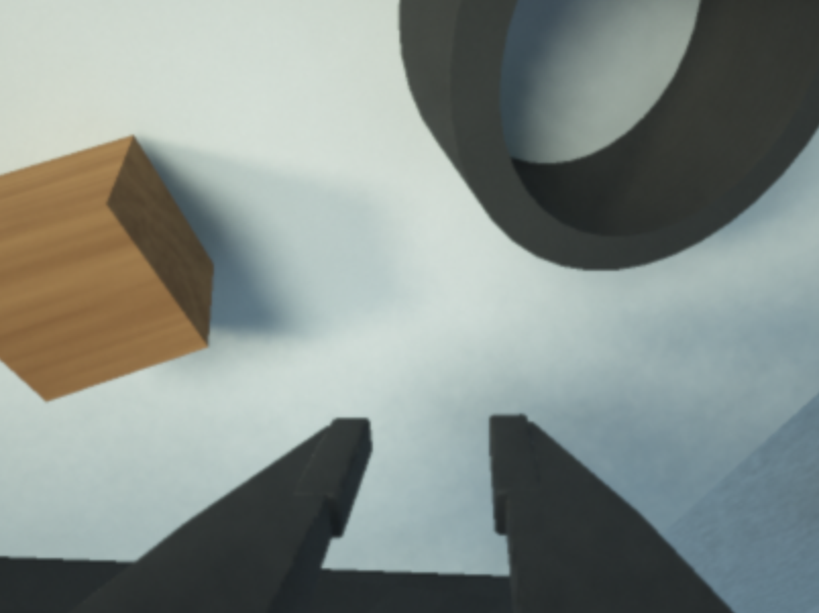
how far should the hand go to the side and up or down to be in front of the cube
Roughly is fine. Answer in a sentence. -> Shift it 3 inches to the left and 1 inch up.
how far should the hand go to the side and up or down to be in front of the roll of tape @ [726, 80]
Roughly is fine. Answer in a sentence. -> Shift it 3 inches to the right and 3 inches up.
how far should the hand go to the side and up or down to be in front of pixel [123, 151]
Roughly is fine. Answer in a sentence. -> Shift it 3 inches to the left and 2 inches up.
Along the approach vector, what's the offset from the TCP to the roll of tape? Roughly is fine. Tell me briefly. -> 2 inches forward.
